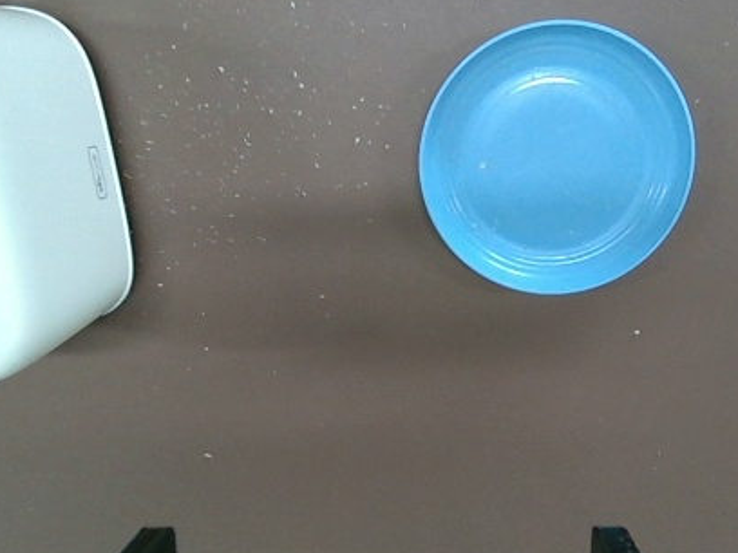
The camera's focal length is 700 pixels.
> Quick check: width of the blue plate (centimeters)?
19.8 cm
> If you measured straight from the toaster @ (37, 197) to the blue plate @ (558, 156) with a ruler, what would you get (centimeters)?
34.8 cm
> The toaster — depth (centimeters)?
41.9 cm
